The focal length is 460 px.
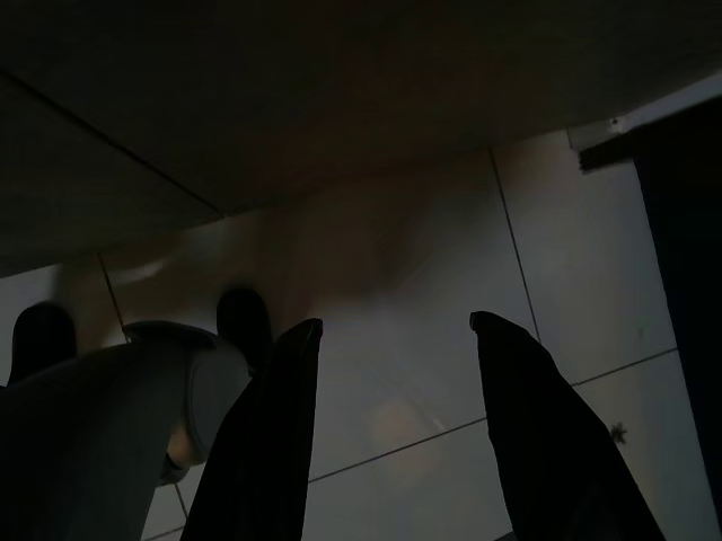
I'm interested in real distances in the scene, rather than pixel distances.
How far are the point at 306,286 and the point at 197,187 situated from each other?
0.860 feet

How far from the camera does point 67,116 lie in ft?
0.595

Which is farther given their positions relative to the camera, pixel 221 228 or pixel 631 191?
pixel 631 191

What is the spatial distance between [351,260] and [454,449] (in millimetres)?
306

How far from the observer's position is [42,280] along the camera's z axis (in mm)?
552

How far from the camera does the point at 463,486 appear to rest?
0.647 meters

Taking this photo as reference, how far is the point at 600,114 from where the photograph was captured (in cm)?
54.5

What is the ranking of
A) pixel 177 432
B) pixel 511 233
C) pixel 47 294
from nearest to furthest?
pixel 177 432, pixel 47 294, pixel 511 233

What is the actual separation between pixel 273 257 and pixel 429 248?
0.212m

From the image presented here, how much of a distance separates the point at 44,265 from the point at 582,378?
736 millimetres

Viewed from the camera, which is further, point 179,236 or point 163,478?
point 179,236

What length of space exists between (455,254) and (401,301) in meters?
0.101

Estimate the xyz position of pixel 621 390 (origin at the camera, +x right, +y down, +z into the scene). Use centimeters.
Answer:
(39.0, 19.2, 67.7)

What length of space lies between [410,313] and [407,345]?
4.4cm

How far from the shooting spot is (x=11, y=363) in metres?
0.539

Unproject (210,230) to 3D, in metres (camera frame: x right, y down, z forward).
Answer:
(-0.193, -0.041, 0.582)

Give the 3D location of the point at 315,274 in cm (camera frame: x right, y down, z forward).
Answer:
(-6.1, 1.5, 60.6)

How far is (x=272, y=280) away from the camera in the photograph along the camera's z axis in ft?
1.954

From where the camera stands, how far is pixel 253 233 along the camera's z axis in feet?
1.938

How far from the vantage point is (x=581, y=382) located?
26.31 inches

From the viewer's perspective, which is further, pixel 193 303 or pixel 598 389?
pixel 598 389

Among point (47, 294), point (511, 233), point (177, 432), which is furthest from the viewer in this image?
point (511, 233)

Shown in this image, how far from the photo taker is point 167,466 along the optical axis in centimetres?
25.1
